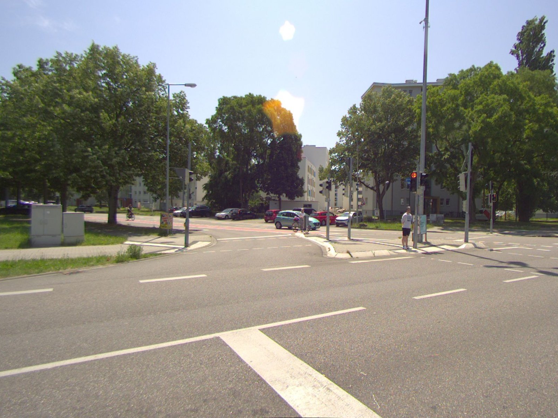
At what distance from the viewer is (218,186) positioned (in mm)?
64727

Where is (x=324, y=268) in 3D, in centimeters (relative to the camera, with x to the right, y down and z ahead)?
(119, 148, 885)

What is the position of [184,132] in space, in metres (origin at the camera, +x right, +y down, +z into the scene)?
(-6.32, -4.97, 23.60)

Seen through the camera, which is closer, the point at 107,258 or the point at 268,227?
the point at 107,258

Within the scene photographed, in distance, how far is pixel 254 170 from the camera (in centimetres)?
6367

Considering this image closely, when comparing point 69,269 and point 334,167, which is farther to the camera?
point 334,167

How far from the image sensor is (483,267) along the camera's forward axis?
8.81 m

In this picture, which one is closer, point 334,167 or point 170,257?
point 170,257

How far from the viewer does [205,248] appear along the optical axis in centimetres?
1365

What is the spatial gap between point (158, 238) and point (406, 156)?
3326 centimetres

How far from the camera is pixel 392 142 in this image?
4707cm

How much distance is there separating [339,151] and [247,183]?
19942 mm

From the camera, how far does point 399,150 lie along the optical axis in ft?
140

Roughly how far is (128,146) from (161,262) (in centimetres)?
1424

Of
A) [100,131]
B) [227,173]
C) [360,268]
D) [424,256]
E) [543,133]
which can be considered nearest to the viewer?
[360,268]

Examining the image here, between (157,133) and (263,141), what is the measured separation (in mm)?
36344

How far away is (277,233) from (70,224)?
34.1ft

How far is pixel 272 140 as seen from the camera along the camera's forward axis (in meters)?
61.7

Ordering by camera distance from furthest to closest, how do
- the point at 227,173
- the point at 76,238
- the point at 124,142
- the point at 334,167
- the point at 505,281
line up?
the point at 227,173 → the point at 334,167 → the point at 124,142 → the point at 76,238 → the point at 505,281

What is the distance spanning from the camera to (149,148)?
2230cm

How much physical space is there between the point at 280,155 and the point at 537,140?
38.1 m

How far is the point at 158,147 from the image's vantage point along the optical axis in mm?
27159

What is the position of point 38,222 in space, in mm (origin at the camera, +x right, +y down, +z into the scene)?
(-9843, 539, 14844)
